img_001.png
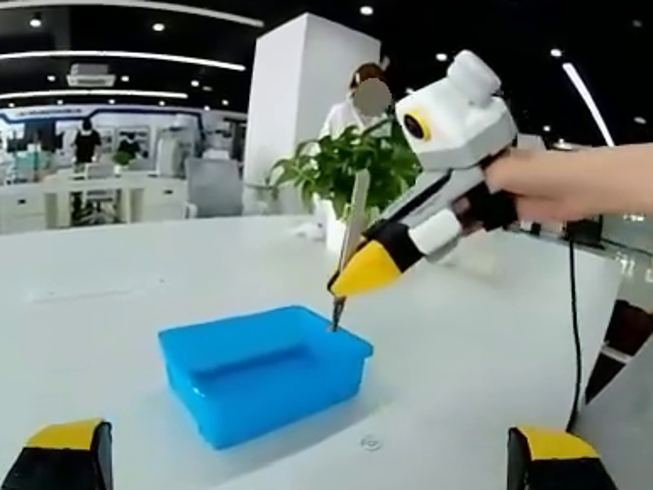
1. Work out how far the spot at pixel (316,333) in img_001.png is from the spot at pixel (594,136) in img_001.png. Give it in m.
5.842
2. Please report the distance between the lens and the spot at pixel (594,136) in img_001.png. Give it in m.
4.147
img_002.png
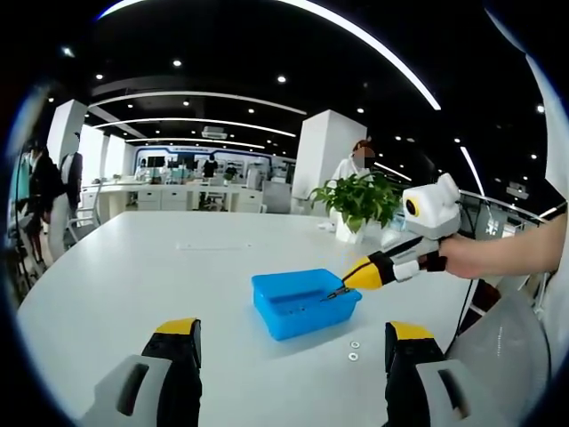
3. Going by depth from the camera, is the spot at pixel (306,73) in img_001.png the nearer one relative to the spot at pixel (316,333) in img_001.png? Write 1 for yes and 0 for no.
0
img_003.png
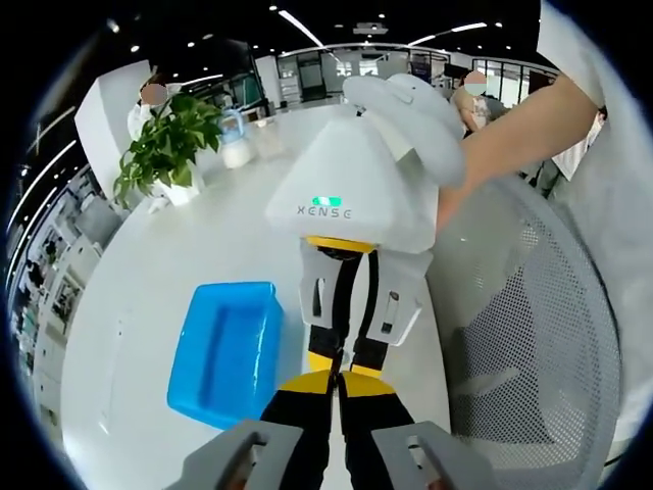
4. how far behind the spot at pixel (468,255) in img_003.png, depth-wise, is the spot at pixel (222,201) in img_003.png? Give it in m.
0.244
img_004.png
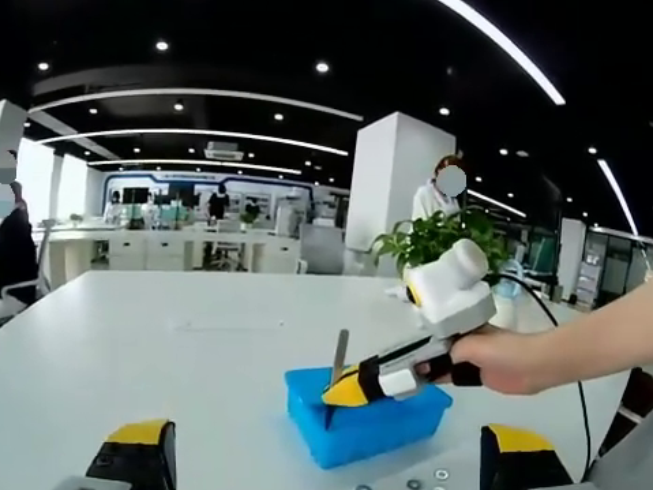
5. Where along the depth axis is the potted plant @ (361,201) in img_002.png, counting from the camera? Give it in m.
0.697
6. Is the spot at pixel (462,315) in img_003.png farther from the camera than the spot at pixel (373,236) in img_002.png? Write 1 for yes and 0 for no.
0
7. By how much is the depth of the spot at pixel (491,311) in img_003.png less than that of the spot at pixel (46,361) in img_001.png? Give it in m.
0.093
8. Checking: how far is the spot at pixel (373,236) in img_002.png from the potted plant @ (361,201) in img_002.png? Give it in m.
0.427
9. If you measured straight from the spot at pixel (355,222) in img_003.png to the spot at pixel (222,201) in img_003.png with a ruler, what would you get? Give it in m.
0.544
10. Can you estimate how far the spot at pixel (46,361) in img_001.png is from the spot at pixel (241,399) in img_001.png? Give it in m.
0.250
